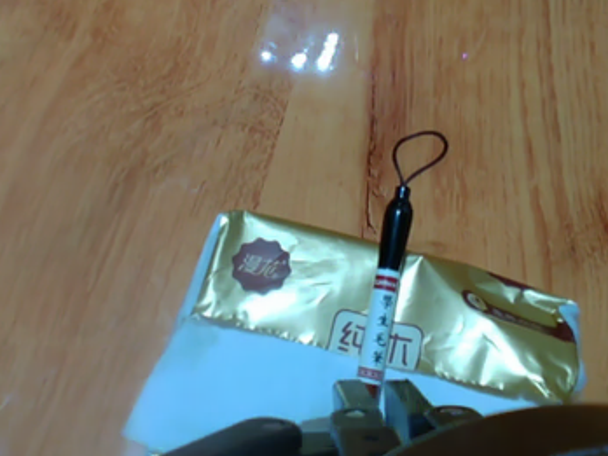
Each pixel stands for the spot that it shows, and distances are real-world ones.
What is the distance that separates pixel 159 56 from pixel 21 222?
0.098 m

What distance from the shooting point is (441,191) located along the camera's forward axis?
331 mm

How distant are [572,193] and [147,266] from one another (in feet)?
0.573

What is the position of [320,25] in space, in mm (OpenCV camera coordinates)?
(8, -93, 364)

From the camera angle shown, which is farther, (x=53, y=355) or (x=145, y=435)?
(x=53, y=355)

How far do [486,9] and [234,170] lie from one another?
0.459ft

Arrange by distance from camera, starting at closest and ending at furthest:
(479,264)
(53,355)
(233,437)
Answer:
1. (233,437)
2. (53,355)
3. (479,264)

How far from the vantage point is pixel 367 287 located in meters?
0.256

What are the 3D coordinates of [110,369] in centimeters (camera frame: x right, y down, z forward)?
(-7.3, 5.4, 29.6)

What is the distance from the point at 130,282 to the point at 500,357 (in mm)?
146

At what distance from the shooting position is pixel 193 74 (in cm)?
35.2

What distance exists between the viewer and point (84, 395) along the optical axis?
29.1 cm

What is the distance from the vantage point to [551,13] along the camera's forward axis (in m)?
0.369

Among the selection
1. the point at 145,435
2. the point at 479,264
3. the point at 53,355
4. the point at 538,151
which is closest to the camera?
the point at 145,435

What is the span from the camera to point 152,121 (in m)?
0.342

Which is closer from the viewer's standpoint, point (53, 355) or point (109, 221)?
point (53, 355)

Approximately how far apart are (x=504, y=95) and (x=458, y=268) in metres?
0.117

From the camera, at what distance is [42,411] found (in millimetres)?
288

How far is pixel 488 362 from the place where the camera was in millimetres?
242

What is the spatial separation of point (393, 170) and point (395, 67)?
5.2 cm

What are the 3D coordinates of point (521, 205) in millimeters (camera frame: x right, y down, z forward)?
(88, -9, 329)

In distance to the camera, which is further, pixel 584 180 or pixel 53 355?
pixel 584 180

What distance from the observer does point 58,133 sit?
1.110ft
